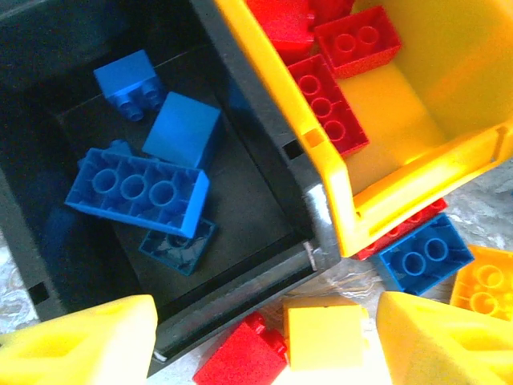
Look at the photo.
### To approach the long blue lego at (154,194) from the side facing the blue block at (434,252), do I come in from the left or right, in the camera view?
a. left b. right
b

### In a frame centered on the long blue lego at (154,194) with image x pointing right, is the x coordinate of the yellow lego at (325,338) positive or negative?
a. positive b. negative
a

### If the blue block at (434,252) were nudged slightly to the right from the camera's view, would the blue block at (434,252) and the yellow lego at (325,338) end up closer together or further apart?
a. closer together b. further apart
b

